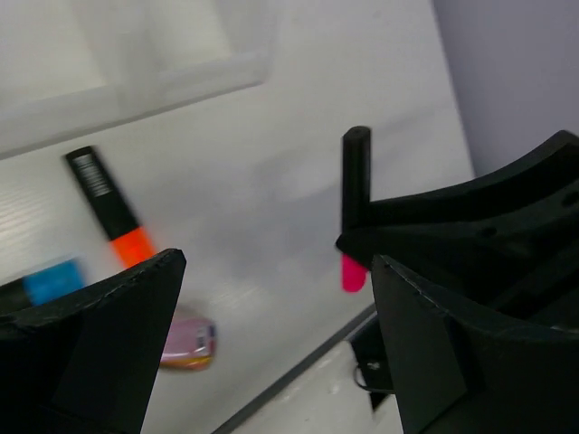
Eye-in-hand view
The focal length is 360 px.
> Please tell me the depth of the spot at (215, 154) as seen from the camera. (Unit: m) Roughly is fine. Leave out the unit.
0.33
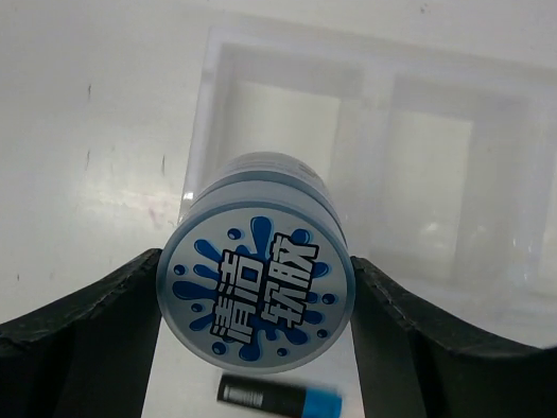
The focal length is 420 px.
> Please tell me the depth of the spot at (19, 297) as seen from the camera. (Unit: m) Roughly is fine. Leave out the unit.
0.35
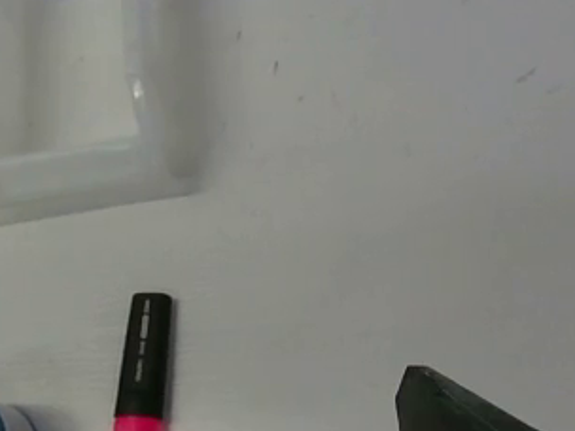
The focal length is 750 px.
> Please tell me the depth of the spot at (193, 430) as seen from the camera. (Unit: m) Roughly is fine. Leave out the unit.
0.40
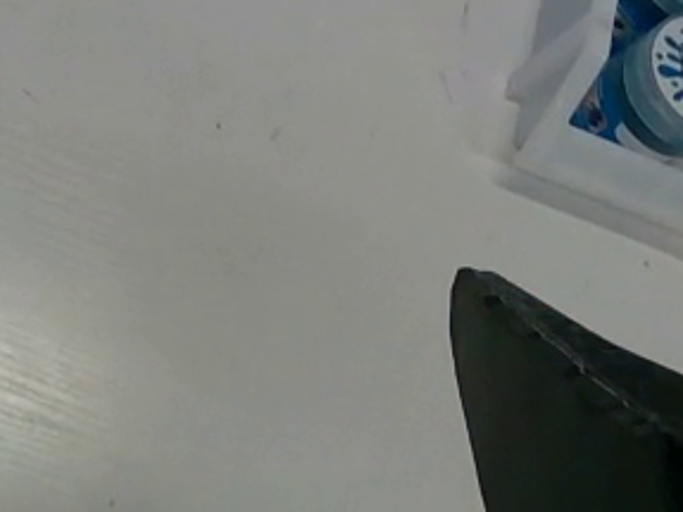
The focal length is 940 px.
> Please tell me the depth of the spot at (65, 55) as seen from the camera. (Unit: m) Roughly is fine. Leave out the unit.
0.42
